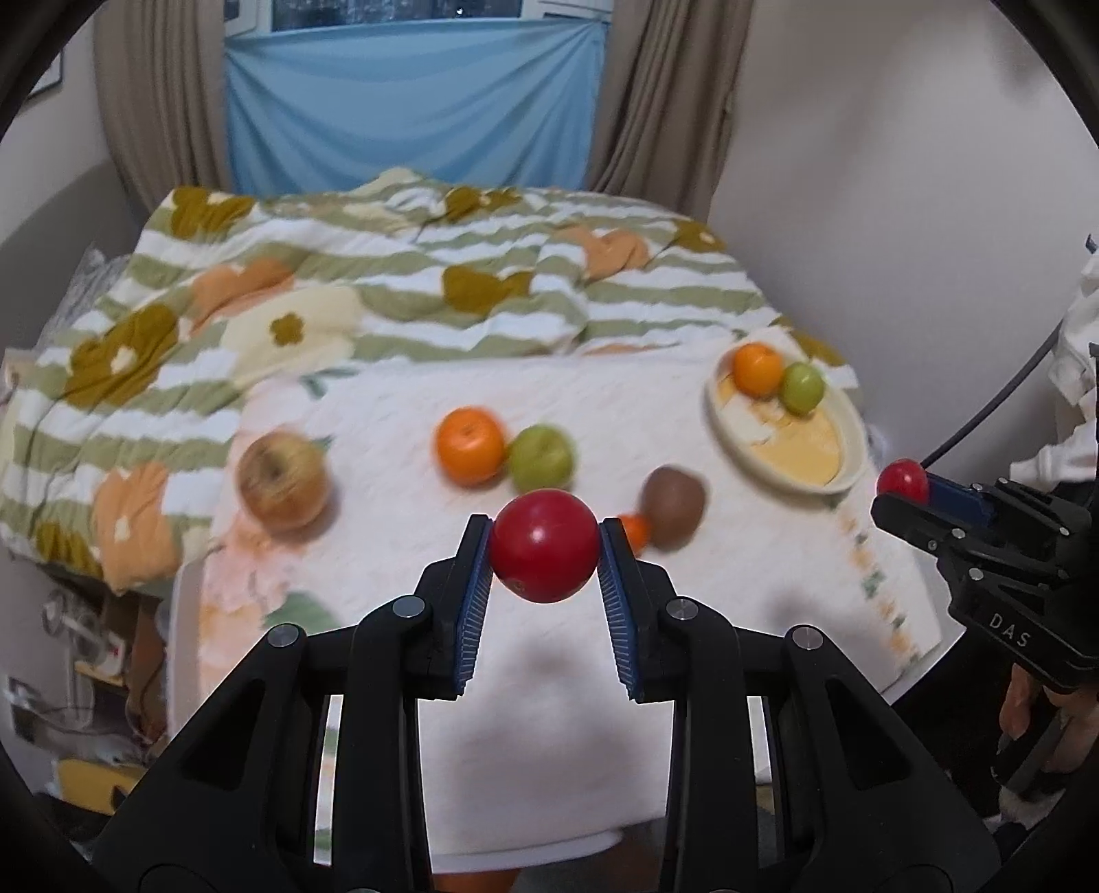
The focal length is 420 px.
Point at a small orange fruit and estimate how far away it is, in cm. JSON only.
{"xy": [471, 444], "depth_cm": 30.0}
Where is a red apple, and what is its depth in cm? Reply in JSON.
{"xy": [543, 540], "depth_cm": 10.4}
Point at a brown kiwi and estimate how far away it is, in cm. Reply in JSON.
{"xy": [673, 494], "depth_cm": 29.5}
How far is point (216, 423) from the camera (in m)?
0.530
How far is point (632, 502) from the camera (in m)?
0.331
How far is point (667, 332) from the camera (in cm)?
74.8
